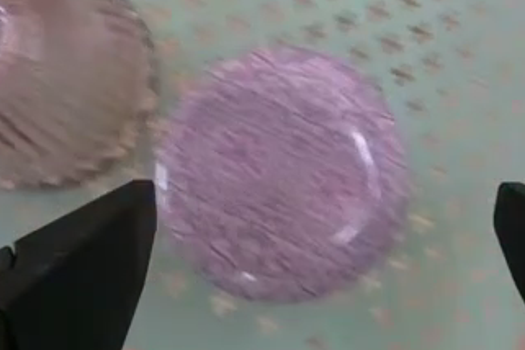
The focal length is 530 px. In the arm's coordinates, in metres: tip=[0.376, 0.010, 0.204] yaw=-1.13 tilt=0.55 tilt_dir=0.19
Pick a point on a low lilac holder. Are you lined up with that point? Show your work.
Low lilac holder: at (280, 172)
Going straight down, the gripper lands at: (316, 204)
Error right in the image ≈ -0.008 m
Error up in the image ≈ 0.007 m
Image right, in the arm's axes = (cos(yaw), sin(yaw)) = (cos(-1.13), sin(-1.13)) = (0.427, -0.904)
Image up, in the arm's axes = (-sin(yaw), cos(yaw)) = (0.904, 0.427)
Move = error right × image right + error up × image up = -0.008 × (0.427, -0.904) + 0.007 × (0.904, 0.427) = (0.003, 0.010) m
New position = tip + move = (0.376, 0.010) + (0.003, 0.010) = (0.379, 0.020) m
Length of the move = √(0.003² + 0.010²) = 0.010 m
Lined up (within 0.02 m)? 0.010 < 0.02, so yes
